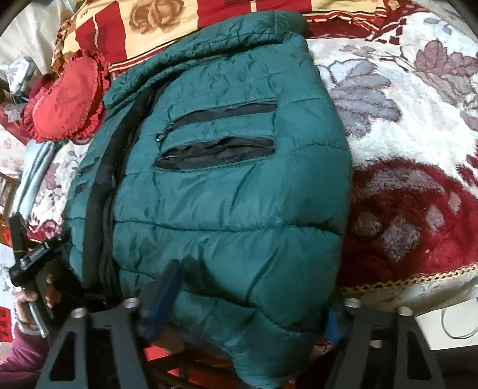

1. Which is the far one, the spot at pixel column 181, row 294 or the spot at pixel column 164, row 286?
the spot at pixel column 181, row 294
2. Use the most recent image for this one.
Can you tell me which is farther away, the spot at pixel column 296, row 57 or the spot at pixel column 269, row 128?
the spot at pixel column 296, row 57
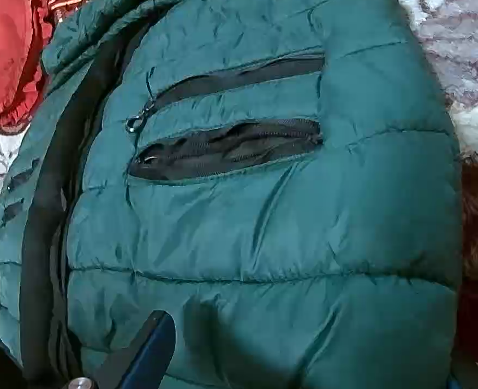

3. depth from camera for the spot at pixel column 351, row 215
94 millimetres
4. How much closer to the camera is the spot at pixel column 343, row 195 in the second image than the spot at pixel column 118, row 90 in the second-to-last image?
214 millimetres
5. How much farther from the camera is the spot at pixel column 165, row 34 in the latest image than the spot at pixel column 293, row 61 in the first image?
81 millimetres
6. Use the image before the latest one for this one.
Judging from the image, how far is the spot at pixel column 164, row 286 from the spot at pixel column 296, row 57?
212 millimetres
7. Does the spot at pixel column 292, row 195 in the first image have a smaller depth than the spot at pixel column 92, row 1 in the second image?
yes
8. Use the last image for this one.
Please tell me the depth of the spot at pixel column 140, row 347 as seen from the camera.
87 millimetres
